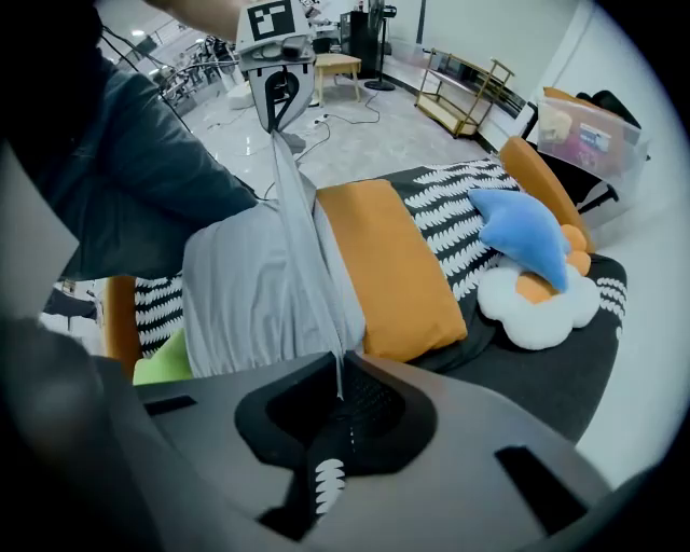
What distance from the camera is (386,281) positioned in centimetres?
23.7

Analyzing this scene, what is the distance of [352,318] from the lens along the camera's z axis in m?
0.214

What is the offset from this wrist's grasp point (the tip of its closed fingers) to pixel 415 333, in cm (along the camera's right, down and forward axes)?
(11.5, 3.7, 12.2)

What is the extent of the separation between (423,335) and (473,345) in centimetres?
15.5

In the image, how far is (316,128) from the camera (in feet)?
3.501

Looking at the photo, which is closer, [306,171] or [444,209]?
[444,209]

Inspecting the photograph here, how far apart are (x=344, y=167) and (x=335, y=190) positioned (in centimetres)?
83.3

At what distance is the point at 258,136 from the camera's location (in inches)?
41.53

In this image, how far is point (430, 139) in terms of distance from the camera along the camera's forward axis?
3.481 feet

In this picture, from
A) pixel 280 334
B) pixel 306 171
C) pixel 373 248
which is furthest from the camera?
pixel 306 171

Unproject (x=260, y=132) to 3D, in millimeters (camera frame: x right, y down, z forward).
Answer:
(-747, -1263, 1068)

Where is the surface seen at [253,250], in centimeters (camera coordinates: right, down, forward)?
(-13.4, -3.5, 22.1)

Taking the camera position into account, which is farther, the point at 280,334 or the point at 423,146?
the point at 423,146

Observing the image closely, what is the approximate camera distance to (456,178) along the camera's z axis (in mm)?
379

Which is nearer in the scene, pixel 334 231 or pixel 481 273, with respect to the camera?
pixel 334 231

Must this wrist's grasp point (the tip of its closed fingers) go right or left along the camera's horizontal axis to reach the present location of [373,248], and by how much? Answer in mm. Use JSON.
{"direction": "right", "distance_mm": 52}

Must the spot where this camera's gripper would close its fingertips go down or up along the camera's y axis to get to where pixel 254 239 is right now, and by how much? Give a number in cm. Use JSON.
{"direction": "up", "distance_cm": 10.6}

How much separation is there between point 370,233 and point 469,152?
1.693m

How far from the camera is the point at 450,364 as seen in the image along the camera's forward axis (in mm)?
264

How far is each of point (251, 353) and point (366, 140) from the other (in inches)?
55.74

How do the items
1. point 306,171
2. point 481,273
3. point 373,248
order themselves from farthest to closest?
point 306,171 → point 481,273 → point 373,248

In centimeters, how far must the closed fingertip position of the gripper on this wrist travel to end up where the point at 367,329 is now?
12.1

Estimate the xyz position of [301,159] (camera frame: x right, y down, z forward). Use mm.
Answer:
(-303, -806, 975)

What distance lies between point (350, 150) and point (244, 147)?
0.907 metres

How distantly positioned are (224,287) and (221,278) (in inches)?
0.61

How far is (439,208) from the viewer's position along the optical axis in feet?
1.111

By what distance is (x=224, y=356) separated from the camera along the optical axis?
0.190 metres
